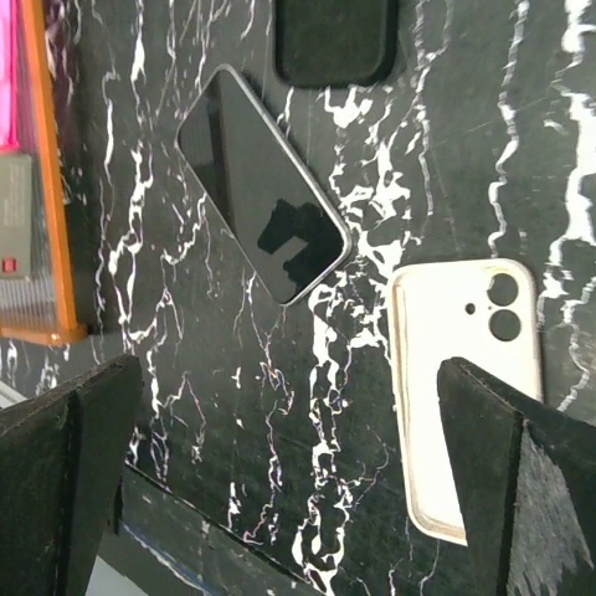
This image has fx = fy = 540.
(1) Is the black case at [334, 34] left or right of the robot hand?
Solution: Right, no doubt.
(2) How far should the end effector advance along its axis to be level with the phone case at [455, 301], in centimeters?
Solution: I'd say 9.6 centimeters.
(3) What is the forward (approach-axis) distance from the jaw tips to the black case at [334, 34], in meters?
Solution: About 0.219 meters, forward only.
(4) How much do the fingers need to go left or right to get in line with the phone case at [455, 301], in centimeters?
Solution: That's 8.1 centimeters right.
